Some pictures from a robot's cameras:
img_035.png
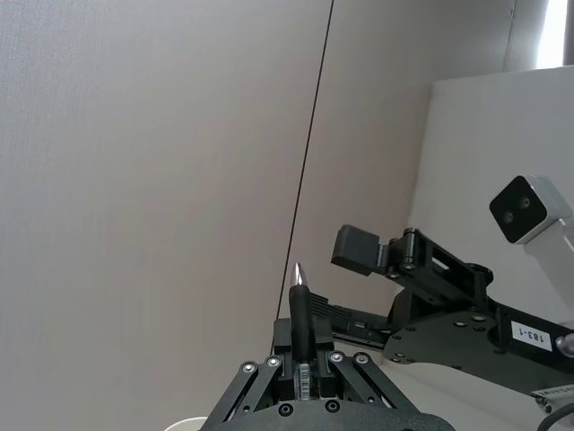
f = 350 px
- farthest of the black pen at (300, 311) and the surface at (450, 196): the surface at (450, 196)
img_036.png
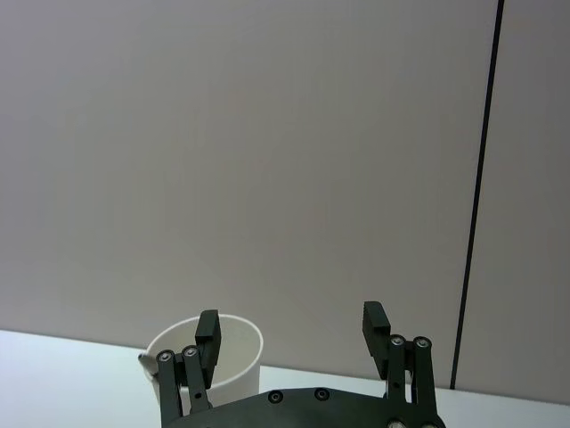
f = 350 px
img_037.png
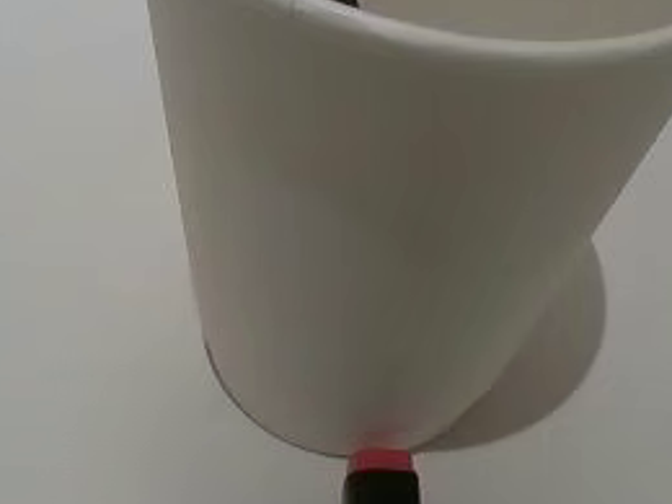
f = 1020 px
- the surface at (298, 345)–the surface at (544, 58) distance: 0.080 m
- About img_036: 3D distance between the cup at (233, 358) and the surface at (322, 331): 0.115 m
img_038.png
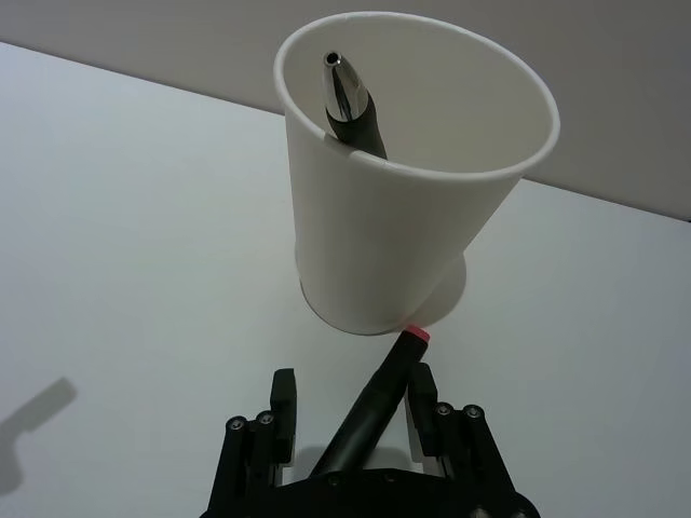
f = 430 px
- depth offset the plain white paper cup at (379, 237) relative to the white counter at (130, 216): -0.102 m
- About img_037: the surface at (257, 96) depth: 0.131 m
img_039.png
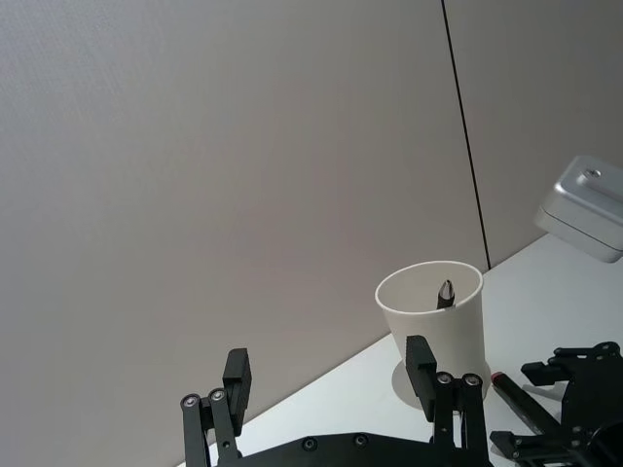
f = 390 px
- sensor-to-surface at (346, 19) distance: 0.395 m
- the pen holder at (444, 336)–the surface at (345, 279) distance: 0.159 m
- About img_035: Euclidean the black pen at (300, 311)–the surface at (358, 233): 0.044 m
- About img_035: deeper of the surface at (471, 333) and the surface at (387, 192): the surface at (387, 192)
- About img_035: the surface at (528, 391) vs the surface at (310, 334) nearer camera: the surface at (310, 334)
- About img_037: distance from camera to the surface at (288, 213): 0.148 m
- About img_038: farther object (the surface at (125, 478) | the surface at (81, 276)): the surface at (81, 276)
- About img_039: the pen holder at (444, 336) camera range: 0.294 m
